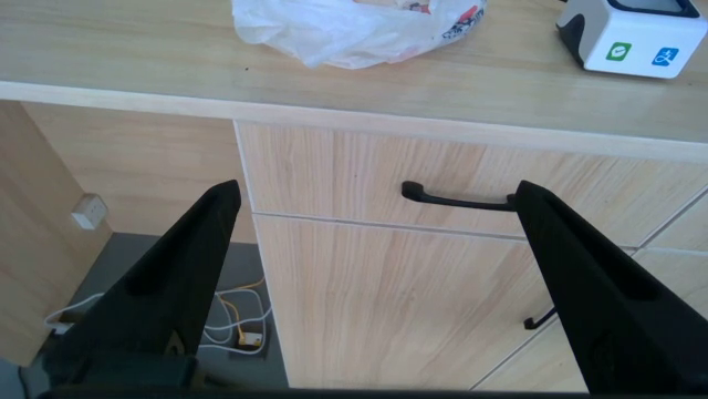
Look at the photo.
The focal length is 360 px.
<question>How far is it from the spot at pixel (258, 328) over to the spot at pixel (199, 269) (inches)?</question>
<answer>43.6 in</answer>
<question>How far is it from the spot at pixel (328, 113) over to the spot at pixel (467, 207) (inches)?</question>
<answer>6.4 in</answer>
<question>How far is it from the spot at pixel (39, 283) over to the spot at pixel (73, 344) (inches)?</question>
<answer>50.0 in</answer>
